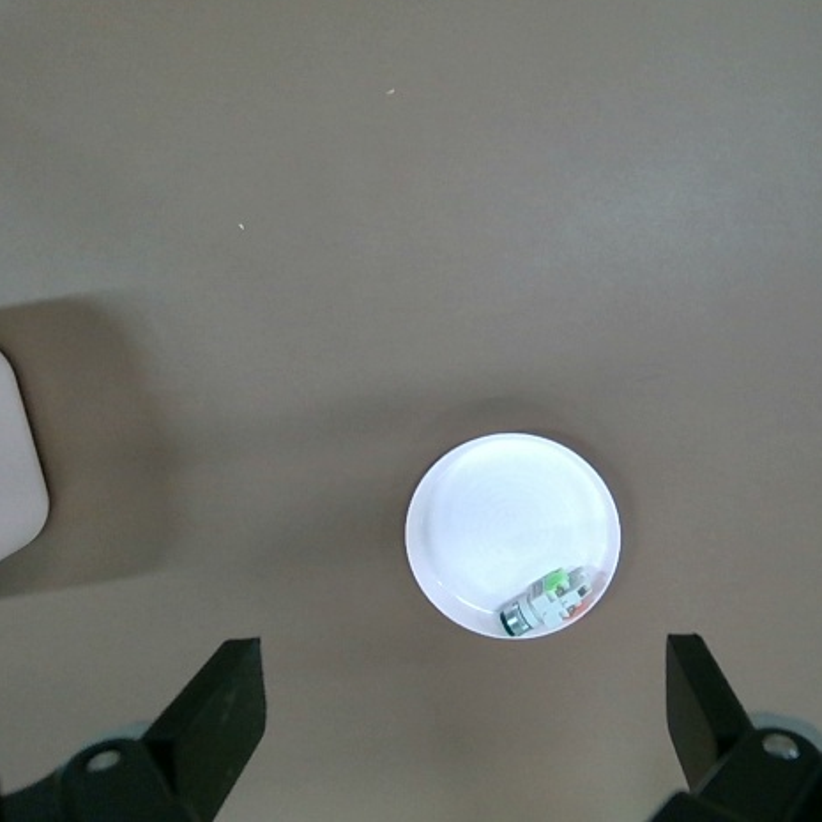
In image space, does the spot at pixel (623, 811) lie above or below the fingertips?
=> Below
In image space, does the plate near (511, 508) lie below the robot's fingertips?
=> No
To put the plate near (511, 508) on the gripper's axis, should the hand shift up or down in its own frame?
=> Down
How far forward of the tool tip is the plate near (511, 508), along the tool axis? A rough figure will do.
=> Approximately 43 cm
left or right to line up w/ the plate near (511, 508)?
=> Right
